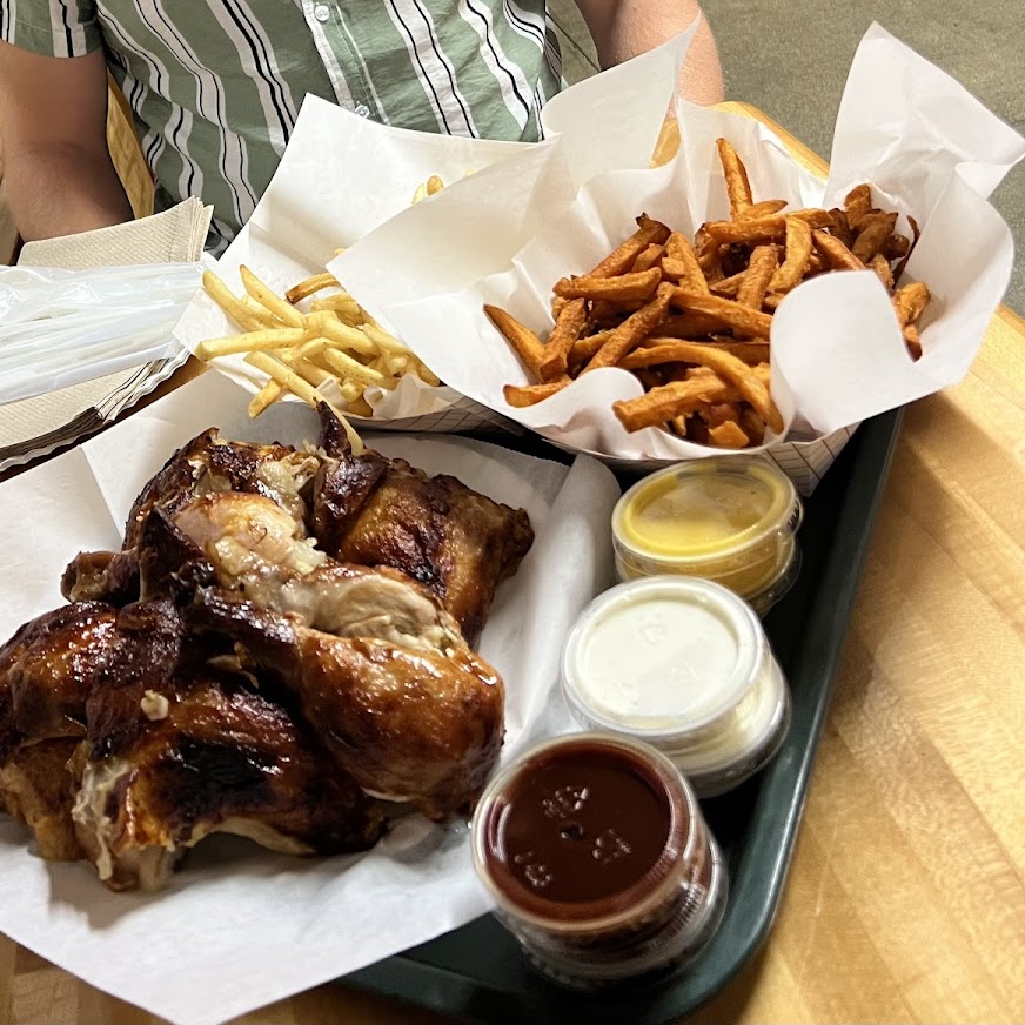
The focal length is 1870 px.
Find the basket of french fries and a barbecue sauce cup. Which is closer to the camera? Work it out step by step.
Basket of french fries: at (306, 302), depth ≈ 85.8 cm
Barbecue sauce cup: at (600, 861), depth ≈ 59.4 cm
Comparison: 59.4 < 85.8
Closer to the camera: barbecue sauce cup
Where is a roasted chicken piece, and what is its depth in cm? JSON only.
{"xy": [151, 749], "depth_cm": 65.6}
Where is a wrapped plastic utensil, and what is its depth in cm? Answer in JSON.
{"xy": [21, 340], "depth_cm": 92.6}
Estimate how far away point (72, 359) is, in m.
0.908
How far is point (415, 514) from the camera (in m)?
0.730
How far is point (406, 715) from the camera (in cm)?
64.0
